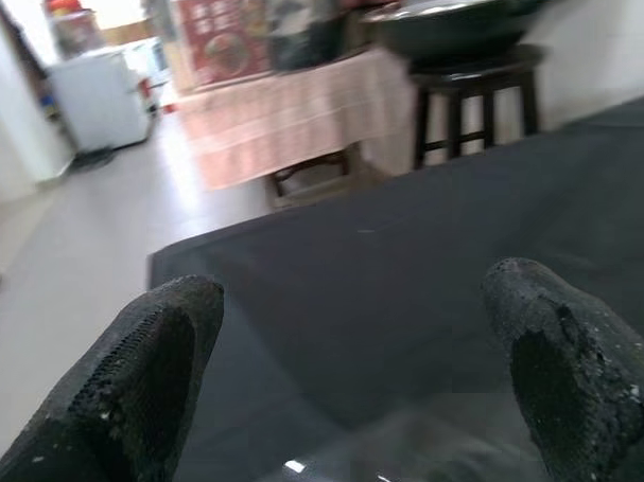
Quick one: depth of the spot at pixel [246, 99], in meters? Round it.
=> 0.93 m
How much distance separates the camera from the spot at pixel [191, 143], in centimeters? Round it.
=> 94 cm
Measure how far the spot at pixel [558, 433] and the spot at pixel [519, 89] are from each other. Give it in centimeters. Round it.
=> 87 cm
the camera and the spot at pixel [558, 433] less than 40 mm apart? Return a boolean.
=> false
